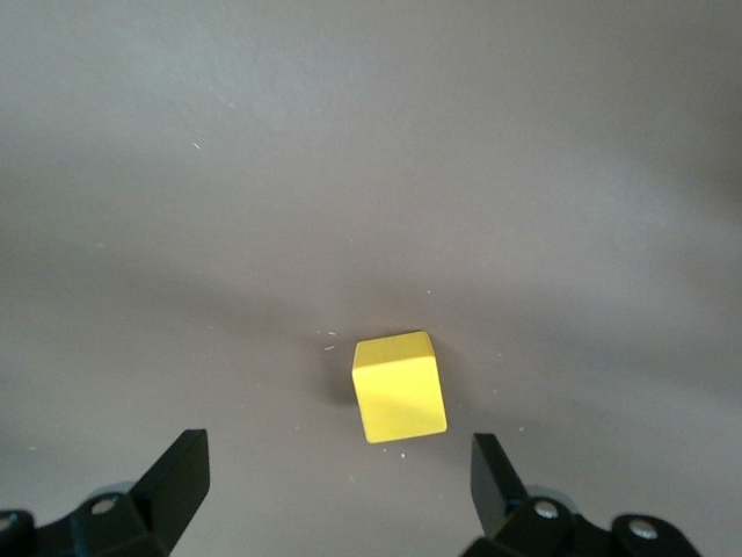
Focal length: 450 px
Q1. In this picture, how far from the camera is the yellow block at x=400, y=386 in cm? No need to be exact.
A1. 26

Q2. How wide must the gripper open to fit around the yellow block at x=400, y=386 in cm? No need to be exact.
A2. 5

